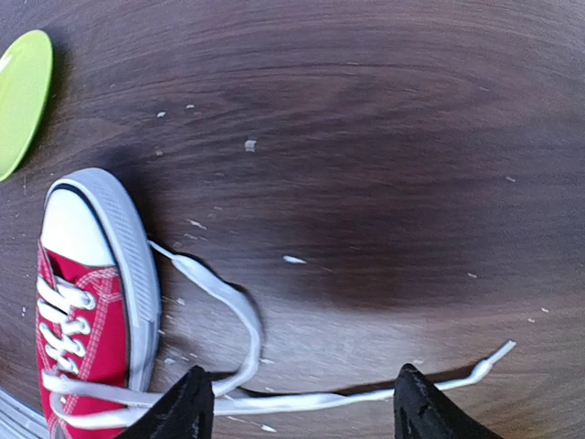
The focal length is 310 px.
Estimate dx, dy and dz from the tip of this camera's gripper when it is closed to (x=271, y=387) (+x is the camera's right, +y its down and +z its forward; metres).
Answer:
(-0.018, 0.049, 0.078)

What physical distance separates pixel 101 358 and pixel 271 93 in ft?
0.600

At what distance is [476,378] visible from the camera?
151 mm

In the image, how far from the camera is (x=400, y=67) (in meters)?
0.158

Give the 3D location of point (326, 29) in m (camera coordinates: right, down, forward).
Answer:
(0.018, -0.114, 0.164)

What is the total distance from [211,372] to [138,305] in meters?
0.064

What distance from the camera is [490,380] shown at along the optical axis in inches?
5.89

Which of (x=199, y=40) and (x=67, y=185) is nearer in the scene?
(x=67, y=185)

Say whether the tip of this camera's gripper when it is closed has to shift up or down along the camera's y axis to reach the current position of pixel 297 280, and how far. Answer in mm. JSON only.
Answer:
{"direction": "up", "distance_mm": 20}

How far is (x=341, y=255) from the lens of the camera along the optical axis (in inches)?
6.45

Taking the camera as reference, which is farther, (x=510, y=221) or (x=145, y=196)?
(x=145, y=196)

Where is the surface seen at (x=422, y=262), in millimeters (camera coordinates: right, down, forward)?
(68, 24, 157)

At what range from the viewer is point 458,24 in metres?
0.151

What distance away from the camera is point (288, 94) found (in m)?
0.167

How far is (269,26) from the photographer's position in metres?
0.169

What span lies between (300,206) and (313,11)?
0.404 feet

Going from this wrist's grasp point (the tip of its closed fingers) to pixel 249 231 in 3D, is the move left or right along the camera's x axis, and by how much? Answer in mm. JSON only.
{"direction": "left", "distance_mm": 28}

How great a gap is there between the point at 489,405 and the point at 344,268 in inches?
5.47

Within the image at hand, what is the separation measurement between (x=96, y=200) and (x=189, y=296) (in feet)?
0.259

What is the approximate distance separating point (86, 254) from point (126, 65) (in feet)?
0.456

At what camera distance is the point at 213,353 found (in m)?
0.175

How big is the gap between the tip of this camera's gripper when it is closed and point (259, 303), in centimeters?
8.2

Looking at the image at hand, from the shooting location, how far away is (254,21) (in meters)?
0.170

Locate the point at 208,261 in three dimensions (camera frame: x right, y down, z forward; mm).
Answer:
(-51, 25, 175)
